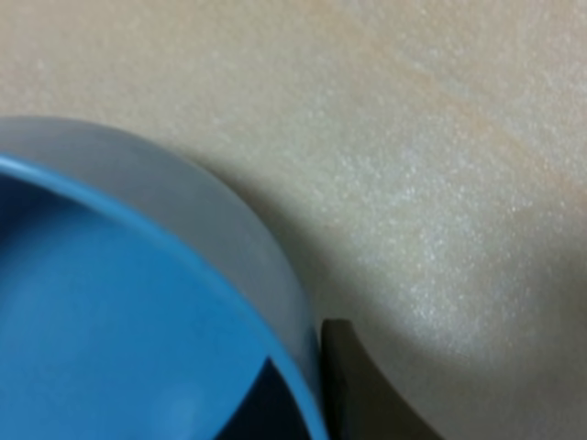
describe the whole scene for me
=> A round container, blue inside and greyish outside, fills the lower left and is cut off by the frame. Dark gripper fingers show at the bottom edge, on either side of its rim. Behind it is a speckled surface, with shadow toward the lower right.
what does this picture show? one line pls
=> A close-up of part of a round cup or bowl with dark gripper fingers at its rim, over a speckled surface.
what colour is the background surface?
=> It's beige.
Tell me how far into the scene pixel (142,83) sits, measured from the camera. Measure in cm.
=> Roughly 13.2 centimeters
